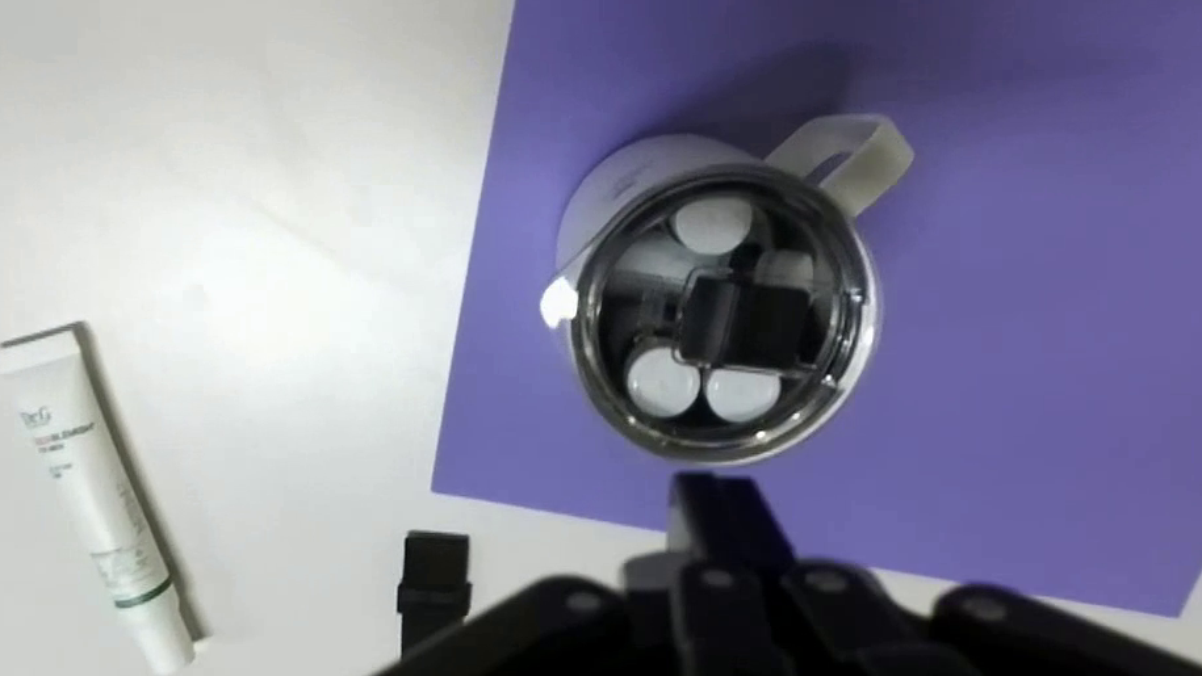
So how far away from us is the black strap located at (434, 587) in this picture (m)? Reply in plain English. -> Its depth is about 0.402 m.
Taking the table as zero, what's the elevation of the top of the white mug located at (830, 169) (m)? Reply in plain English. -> Its top is 0.100 m up.
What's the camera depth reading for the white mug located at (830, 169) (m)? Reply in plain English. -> That's 0.337 m.
